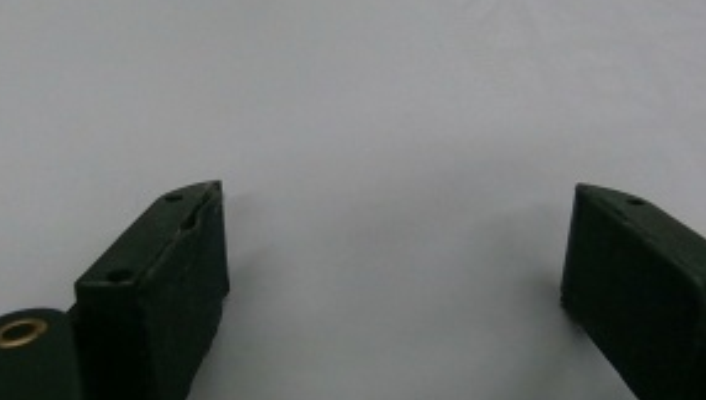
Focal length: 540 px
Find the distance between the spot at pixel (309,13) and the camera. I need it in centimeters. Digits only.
20
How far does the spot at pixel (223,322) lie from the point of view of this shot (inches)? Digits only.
5
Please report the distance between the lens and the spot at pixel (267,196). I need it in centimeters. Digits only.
14
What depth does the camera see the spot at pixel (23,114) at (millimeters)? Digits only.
136
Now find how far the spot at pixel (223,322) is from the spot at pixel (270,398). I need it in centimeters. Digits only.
2
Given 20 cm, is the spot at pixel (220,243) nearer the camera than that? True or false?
true
